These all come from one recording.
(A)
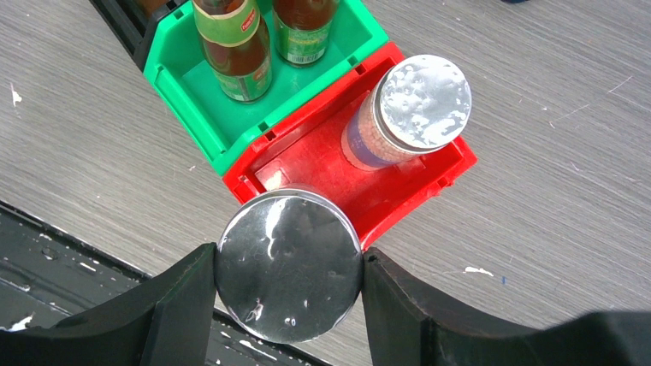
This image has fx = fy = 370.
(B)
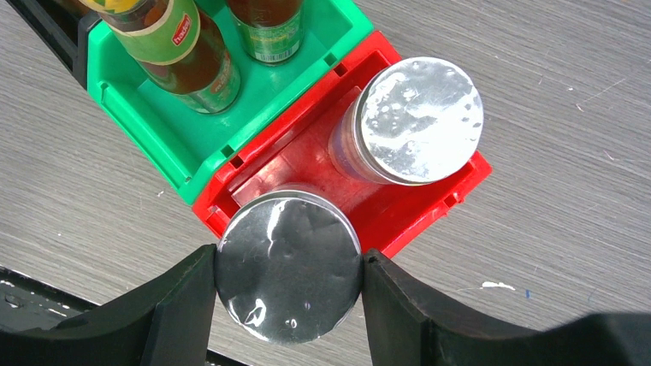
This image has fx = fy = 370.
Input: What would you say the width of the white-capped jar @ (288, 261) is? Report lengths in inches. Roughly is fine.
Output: 2
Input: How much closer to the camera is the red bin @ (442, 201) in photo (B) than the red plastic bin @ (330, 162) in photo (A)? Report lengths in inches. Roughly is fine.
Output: 5
